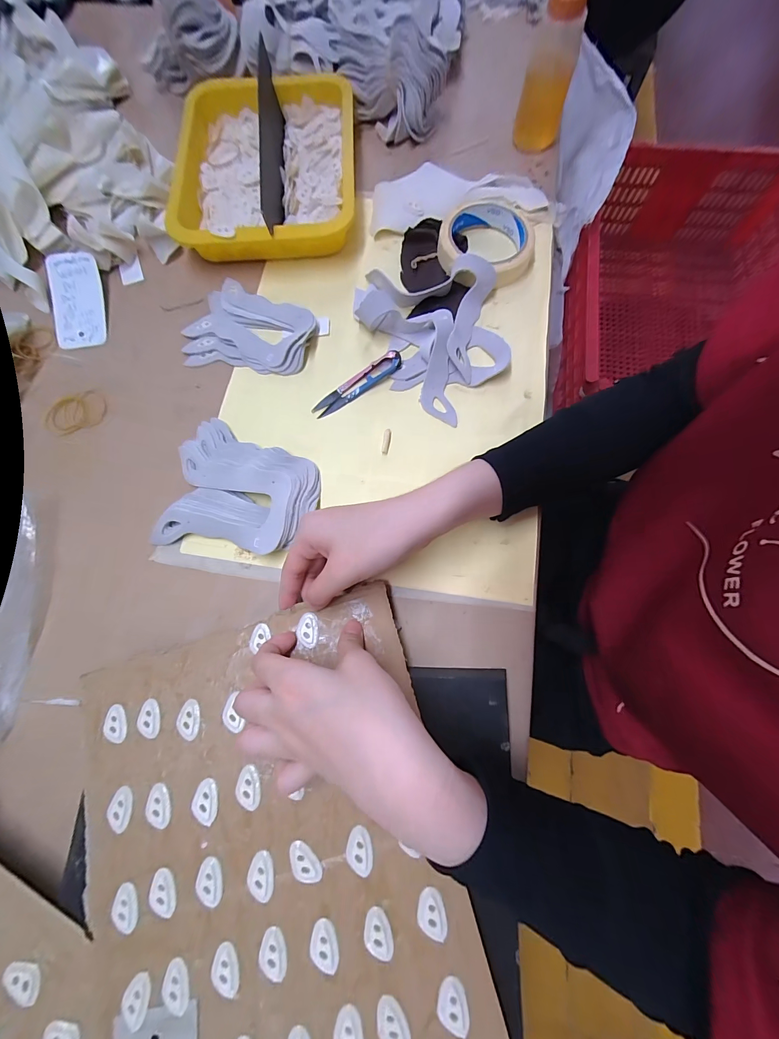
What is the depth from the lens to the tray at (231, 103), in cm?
40.9
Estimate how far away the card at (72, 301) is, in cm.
38.2
